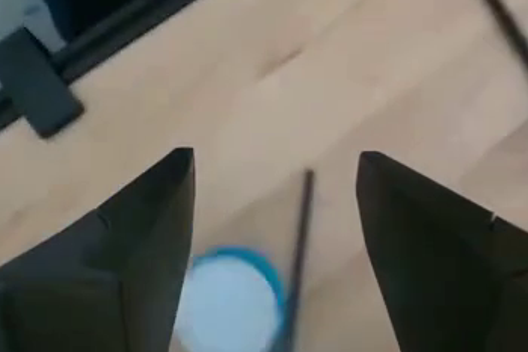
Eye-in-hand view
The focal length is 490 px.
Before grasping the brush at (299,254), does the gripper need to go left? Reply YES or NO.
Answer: NO
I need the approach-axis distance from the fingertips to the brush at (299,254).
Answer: 8.8 centimetres
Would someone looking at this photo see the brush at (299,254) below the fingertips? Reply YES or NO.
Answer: YES
